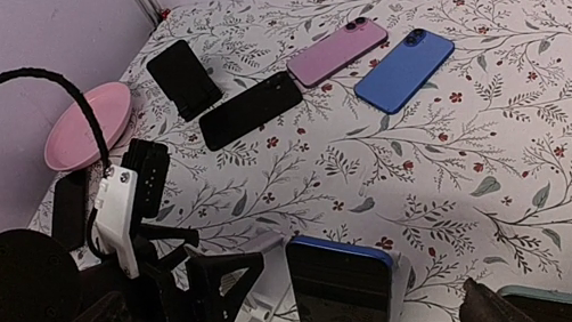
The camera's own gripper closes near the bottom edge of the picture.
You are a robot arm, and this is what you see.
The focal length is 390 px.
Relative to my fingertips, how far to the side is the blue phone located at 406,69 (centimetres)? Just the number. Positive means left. -15.0
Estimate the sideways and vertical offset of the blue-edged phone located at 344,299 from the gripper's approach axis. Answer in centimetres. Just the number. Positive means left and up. (-3.5, -12.6)
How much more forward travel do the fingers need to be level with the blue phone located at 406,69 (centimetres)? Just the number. 40.4
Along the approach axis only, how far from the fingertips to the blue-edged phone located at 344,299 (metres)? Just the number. 0.103
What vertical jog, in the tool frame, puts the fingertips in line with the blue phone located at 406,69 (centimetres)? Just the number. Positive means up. -6.4
